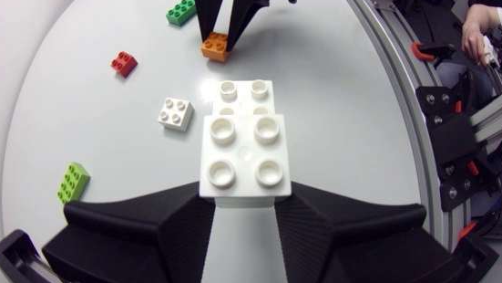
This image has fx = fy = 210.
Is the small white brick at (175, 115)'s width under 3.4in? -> yes
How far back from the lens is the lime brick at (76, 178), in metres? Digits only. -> 0.201
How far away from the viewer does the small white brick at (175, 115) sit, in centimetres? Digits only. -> 21.9
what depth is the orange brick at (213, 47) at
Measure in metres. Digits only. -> 0.244
